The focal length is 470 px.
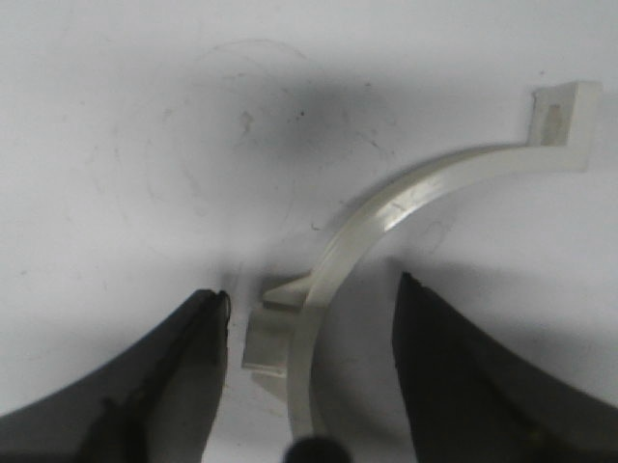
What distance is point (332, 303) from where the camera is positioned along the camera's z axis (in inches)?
5.31

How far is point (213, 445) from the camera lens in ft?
0.46

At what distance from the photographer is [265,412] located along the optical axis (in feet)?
0.45

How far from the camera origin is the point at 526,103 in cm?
12.9

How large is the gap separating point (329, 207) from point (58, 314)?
0.08m

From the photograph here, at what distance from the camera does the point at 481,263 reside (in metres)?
0.13

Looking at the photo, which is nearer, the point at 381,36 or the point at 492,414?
the point at 492,414

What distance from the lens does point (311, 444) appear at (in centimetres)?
6.5

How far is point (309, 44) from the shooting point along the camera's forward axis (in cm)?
12.7

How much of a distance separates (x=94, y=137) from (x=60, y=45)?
2.5 centimetres

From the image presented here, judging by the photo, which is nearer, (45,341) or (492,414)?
(492,414)

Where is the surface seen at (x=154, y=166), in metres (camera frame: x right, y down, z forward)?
(-0.043, -0.012, 0.130)

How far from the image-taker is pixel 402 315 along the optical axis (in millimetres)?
122

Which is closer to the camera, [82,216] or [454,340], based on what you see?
[454,340]

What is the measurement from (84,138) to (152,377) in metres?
0.08

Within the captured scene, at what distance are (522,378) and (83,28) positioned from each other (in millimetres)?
131

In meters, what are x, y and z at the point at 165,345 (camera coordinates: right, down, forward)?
(-0.027, 0.026, 0.090)

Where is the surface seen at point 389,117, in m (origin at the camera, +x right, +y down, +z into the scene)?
(0.022, -0.025, 0.129)

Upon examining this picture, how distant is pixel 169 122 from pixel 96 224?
35 millimetres

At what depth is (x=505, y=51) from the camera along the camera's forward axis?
0.13 meters
